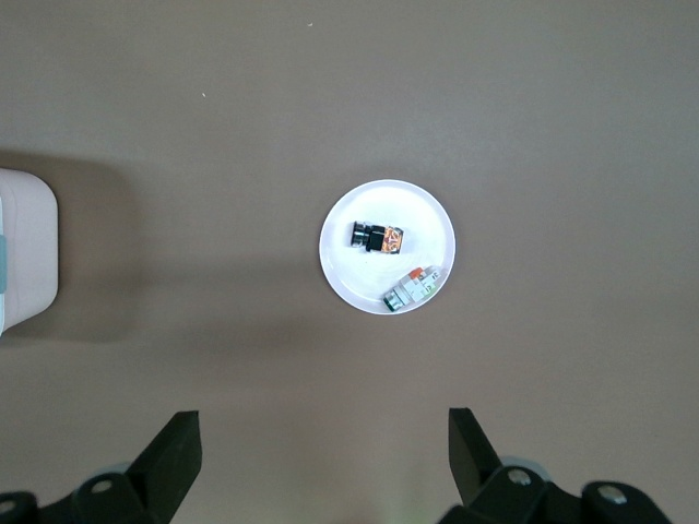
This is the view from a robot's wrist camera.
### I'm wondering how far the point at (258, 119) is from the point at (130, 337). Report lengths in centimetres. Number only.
36.1

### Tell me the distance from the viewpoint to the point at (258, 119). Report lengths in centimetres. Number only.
56.4

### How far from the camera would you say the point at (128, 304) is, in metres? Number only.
0.600

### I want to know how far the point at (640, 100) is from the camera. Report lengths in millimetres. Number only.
562

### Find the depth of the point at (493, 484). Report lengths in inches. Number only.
4.1

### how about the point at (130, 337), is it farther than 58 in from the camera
no

